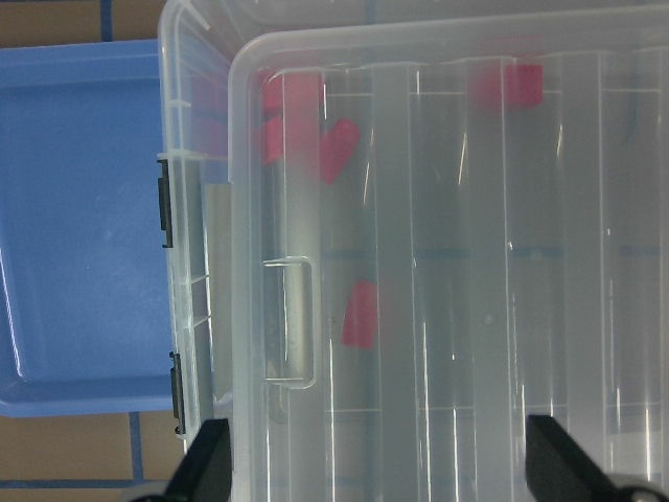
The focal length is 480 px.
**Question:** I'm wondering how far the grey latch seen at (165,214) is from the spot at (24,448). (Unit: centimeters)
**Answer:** 36.3

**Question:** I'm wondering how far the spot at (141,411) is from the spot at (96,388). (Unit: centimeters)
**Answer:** 4.9

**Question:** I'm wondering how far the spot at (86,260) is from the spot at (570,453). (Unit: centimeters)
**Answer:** 45.3

